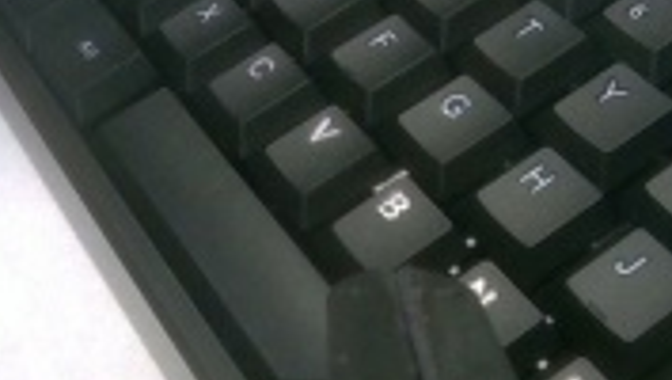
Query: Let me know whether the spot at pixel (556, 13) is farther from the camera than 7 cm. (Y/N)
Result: Y
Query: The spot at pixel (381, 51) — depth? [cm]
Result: 14.1 cm
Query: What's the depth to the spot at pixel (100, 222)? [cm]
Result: 13.9 cm
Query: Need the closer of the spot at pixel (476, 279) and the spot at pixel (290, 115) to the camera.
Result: The spot at pixel (476, 279)
